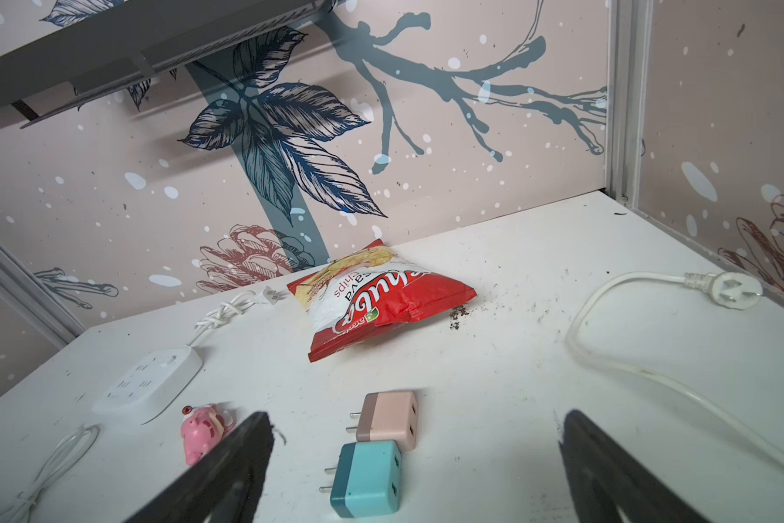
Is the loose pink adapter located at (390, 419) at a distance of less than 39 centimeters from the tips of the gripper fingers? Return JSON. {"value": true}
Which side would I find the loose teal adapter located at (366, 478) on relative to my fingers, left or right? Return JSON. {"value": "left"}
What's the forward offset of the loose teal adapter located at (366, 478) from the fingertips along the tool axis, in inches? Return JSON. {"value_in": 2.4}
